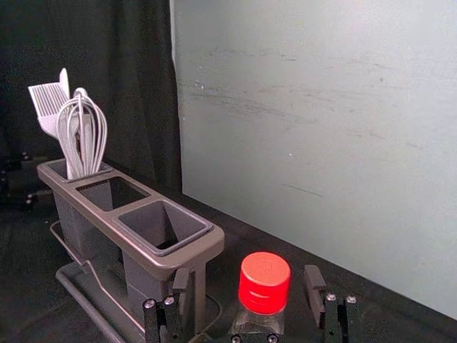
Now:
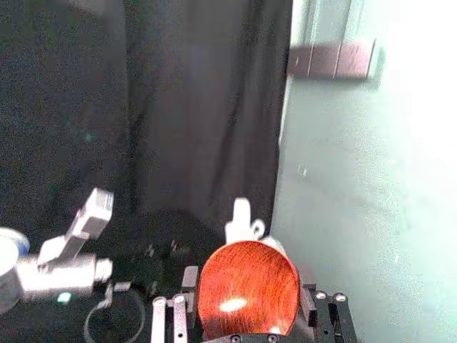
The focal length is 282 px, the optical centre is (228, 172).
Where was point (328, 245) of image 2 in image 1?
[232, 157]
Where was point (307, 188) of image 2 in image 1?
[207, 103]
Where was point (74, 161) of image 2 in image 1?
out of view
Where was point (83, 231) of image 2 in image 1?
out of view
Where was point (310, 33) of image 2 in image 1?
out of view
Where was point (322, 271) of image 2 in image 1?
[231, 184]
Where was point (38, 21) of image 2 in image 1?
out of view
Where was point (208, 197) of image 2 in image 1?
hidden
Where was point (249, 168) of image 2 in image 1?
[145, 90]
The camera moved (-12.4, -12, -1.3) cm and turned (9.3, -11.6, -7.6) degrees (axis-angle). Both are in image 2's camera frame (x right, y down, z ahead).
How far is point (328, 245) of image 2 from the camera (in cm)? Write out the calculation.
Match in image 1: (232, 157)
Lens distortion: small
With the camera's turn undone = (232, 157) rotated by (-9.3, 11.6, 7.6) degrees = (289, 208)
Parallax in x = 289 - 328 = -39 px
Pixels from centre = 289 - 228 = 61 px
Depth = (focal length * move right - pixels from centre * move ahead) / parallax = (282 * (-12.4) - 61 * (-1.3)) / (-39) = (-3496.8 - (-79.3)) / (-39) = -3417.5 / (-39) = 87.6 cm
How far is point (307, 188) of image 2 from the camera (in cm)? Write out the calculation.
Match in image 1: (207, 103)
Lens distortion: small
With the camera's turn undone = (207, 103) rotated by (-9.3, 11.6, 7.6) degrees = (270, 151)
Parallax in x = 270 - 307 = -37 px
Pixels from centre = 270 - 228 = 42 px
Depth = (focal length * move right - pixels from centre * move ahead) / parallax = (282 * (-12.4) - 42 * (-1.3)) / (-37) = (-3496.8 - (-54.6)) / (-37) = -3442.2 / (-37) = 93.0 cm
